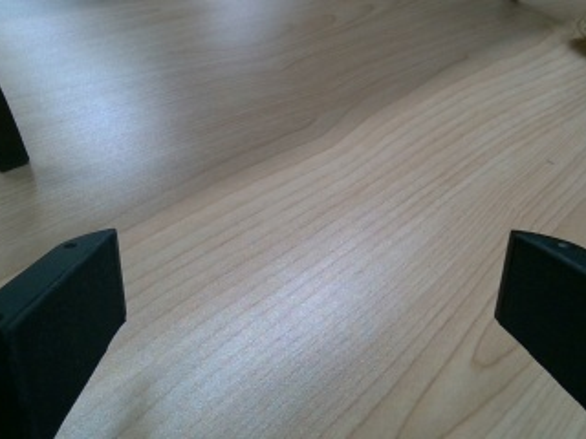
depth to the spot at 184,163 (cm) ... 18.4
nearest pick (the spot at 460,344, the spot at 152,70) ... spot at 460,344
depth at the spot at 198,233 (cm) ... 16.1
